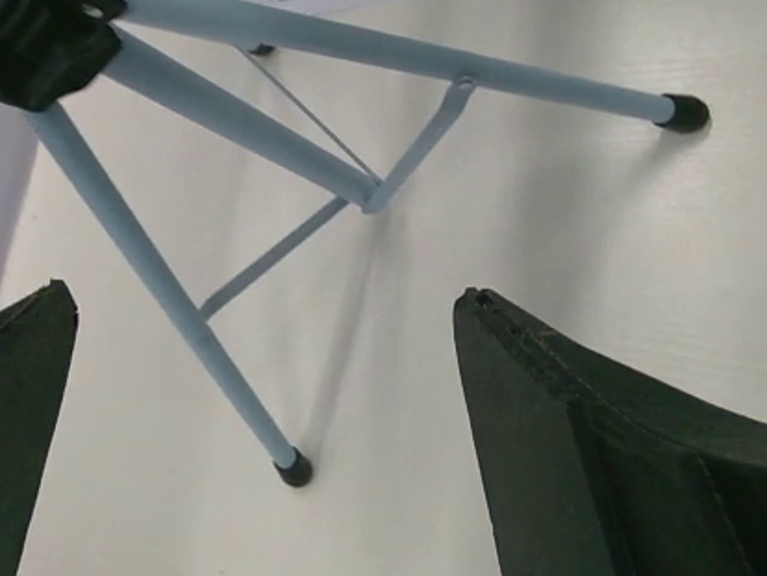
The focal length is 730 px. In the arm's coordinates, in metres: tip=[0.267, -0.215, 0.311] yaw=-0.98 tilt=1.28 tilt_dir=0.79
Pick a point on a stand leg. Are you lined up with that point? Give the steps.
Stand leg: pixel (56, 130)
Where the gripper would land if lowered vertically: (603, 408)
Offset right in the image ≈ -0.098 m
Offset up in the image ≈ 0.075 m
Image right, in the arm's axes = (cos(yaw), sin(yaw)) = (cos(-0.98), sin(-0.98)) = (0.557, -0.830)
Image up, in the arm's axes = (-sin(yaw), cos(yaw)) = (0.830, 0.557)
Move = offset right × image right + offset up × image up = -0.098 × (0.557, -0.830) + 0.075 × (0.830, 0.557) = (0.008, 0.123) m
New position = tip + move = (0.267, -0.215) + (0.008, 0.123) = (0.275, -0.092) m
Distance to move = √(0.008² + 0.123²) = 0.123 m
Lined up (within 0.02 m)? 0.123 ≥ 0.02, so no
